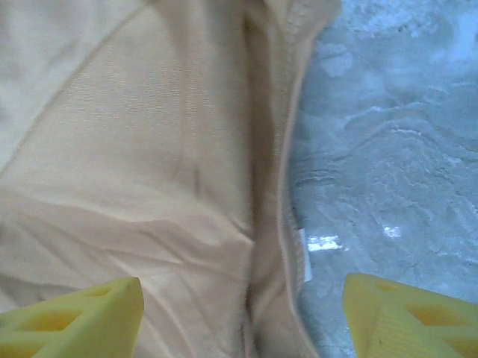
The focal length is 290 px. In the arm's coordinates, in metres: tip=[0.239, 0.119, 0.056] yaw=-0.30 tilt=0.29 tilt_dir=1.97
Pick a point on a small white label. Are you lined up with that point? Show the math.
Small white label: at (305, 257)
Going straight down, the gripper lands at: (260, 233)
Offset right in the picture: about 0.020 m
Offset up in the picture: about -0.012 m
Picture right, in the arm's axes = (cos(yaw), sin(yaw)) = (cos(-0.30), sin(-0.30)) = (0.955, -0.296)
Picture up, in the arm's axes = (-sin(yaw), cos(yaw)) = (0.296, 0.955)
Move = offset right * picture right + offset up * picture up = 0.020 * (0.955, -0.296) + (-0.012) * (0.296, 0.955) = (0.016, -0.017) m
Target = tip + move = (0.239, 0.119) + (0.016, -0.017) = (0.255, 0.102) m
Length of the move = sqrt(0.016^2 + (-0.017)^2) = 0.023 m
Lined up (within 0.02 m)? 0.023 >= 0.02, so no
